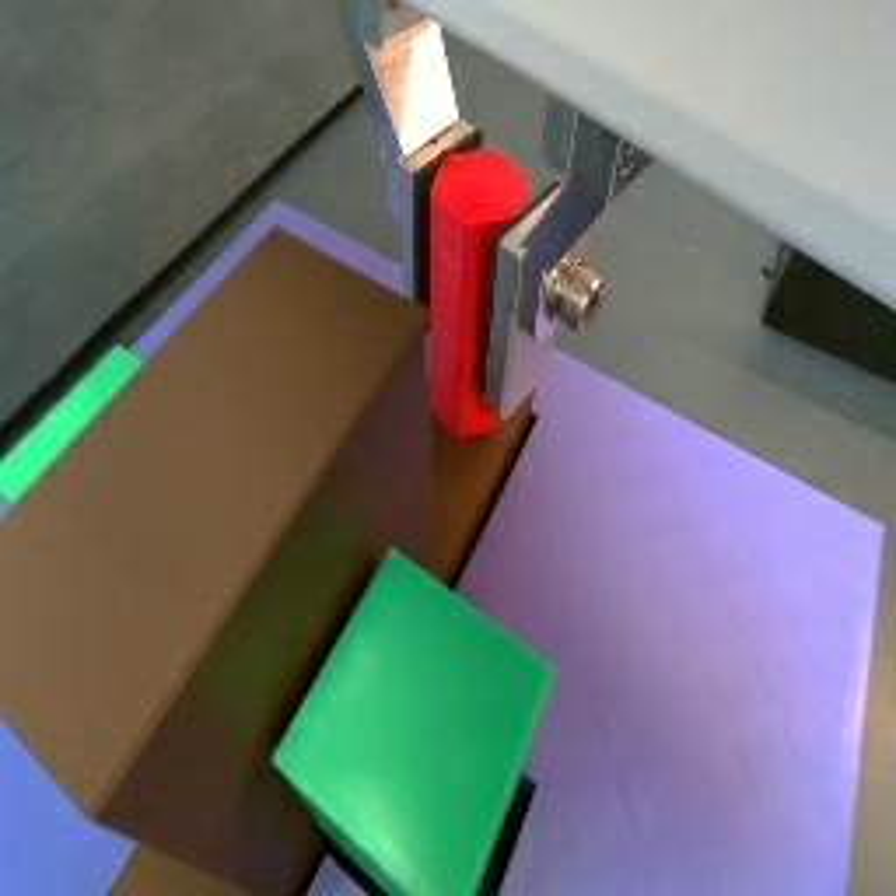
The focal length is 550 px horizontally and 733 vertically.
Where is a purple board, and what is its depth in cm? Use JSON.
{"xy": [705, 614], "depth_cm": 14.1}
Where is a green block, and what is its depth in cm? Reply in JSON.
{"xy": [407, 743], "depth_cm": 7.6}
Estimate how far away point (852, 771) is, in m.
0.123
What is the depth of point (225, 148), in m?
0.305
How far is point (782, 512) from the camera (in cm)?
15.5
